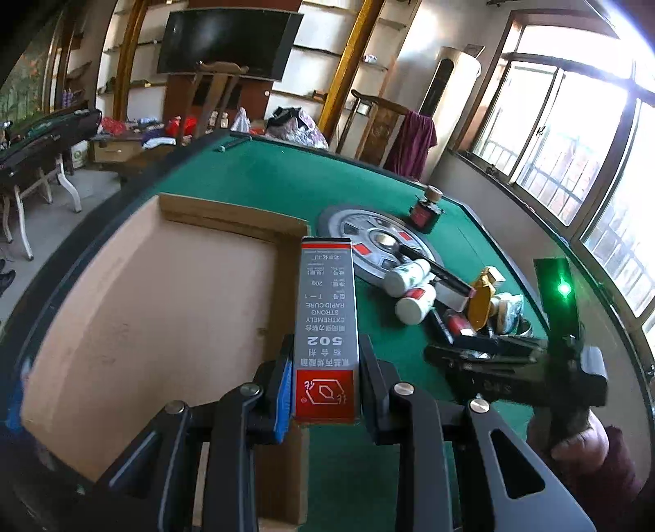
In terms of distance to the camera, between pixel (379, 195) and pixel (427, 241) the larger belongs to pixel (379, 195).
In terms of distance to the camera, between pixel (304, 209) and pixel (454, 228) the larger belongs to pixel (454, 228).
In terms of distance to the camera, between pixel (152, 213) and pixel (163, 94) the larger belongs to pixel (163, 94).
Measured from the camera, pixel (527, 248) is 1.06m away.
Taking depth into account, pixel (527, 248) and pixel (304, 209) are 1.33m apart.
